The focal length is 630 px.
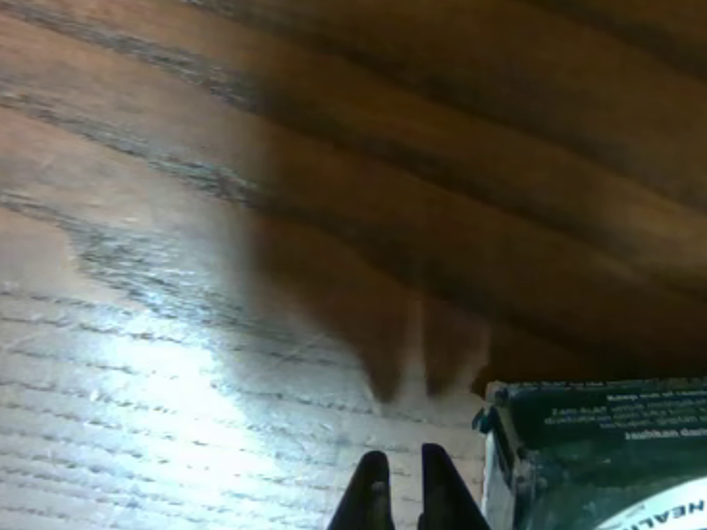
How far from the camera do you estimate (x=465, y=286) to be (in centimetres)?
10.3

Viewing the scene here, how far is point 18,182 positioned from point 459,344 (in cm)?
7.4

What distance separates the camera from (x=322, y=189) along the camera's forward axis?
0.098 metres

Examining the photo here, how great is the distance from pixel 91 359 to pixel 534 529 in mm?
74

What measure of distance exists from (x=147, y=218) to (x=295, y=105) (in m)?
0.029

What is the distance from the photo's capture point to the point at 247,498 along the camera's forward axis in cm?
11.4

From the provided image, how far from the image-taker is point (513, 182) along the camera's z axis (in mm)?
98

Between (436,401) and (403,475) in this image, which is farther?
(436,401)

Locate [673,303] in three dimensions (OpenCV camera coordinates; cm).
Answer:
(5.5, 0.7, 10.4)

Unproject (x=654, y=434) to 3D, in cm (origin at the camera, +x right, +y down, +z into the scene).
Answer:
(4.4, 2.5, 8.9)

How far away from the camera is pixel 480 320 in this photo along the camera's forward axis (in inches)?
4.11

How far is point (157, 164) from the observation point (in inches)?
3.78

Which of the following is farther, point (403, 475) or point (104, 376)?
point (104, 376)

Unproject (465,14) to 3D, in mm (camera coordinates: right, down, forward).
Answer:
(16, -36, 90)

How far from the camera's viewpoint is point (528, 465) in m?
0.085

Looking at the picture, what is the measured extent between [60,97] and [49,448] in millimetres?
59

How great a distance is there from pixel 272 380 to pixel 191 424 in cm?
1.6

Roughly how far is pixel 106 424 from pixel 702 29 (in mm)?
115

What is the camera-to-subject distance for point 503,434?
0.093m

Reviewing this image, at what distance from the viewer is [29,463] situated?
110mm
